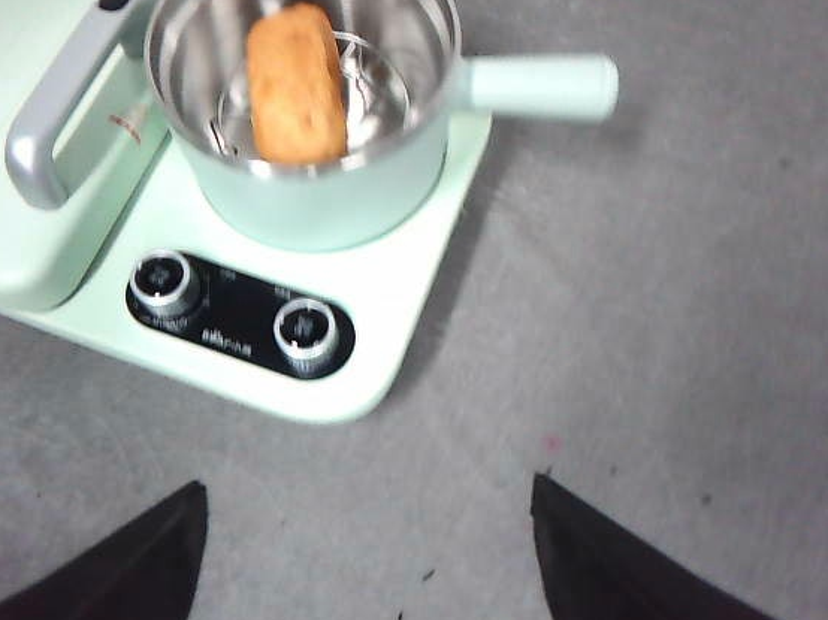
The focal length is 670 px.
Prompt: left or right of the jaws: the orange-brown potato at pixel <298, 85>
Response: Left

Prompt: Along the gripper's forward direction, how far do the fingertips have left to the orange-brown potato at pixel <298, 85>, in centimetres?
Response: 24.6 cm

